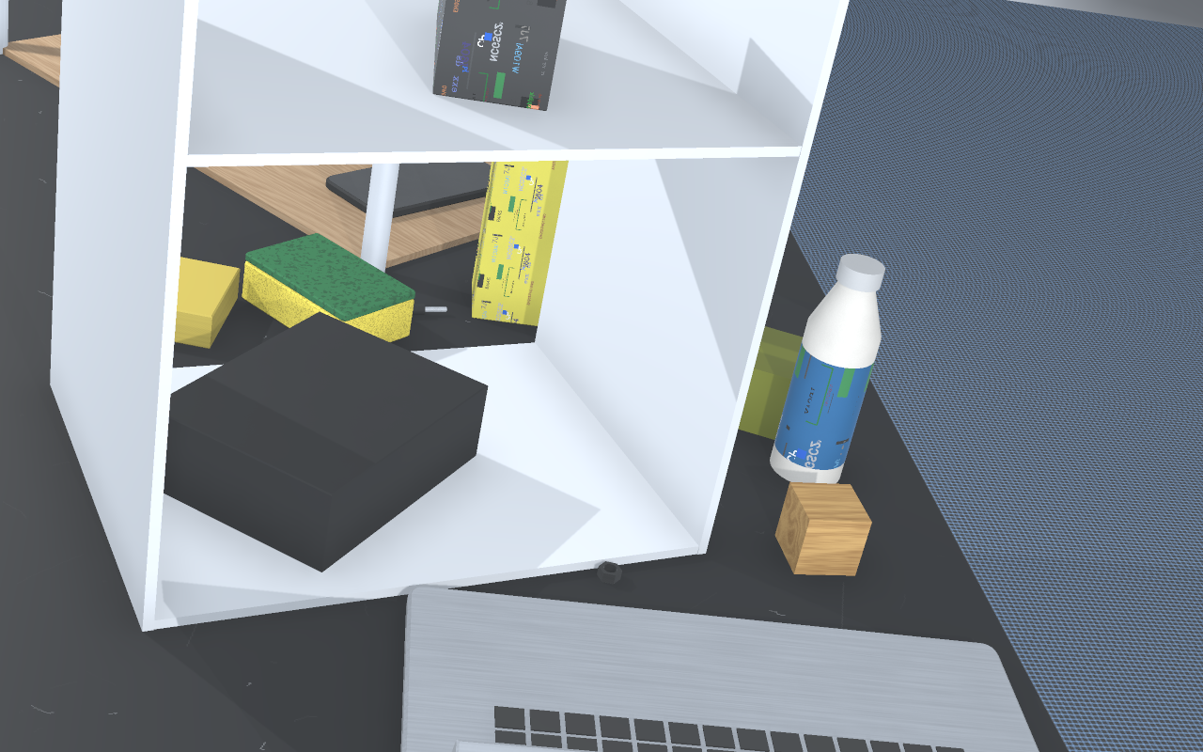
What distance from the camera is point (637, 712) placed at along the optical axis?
943mm

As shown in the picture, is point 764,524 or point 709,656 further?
point 764,524

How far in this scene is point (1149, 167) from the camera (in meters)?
4.684

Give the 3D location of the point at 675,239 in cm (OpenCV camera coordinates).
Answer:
(4.7, -8.7, 110.1)

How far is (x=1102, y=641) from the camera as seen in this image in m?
2.696

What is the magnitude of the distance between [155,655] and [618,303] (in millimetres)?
403

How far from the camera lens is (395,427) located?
41.53 inches

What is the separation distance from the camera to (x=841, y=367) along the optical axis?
1155 mm

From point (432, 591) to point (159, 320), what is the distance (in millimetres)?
242

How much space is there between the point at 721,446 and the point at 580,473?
122 mm

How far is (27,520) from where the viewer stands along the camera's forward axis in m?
1.011

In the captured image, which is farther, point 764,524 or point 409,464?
point 764,524

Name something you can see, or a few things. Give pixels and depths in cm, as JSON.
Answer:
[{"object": "phone", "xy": [417, 185], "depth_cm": 148.4}, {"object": "bottle", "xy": [831, 376], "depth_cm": 115.9}]

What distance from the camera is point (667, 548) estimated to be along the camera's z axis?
1.094 meters

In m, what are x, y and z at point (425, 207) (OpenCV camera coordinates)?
(-0.148, -0.142, 1.459)

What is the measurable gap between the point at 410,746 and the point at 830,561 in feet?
1.101

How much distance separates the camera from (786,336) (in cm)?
128.0

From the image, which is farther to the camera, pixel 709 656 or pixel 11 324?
pixel 11 324
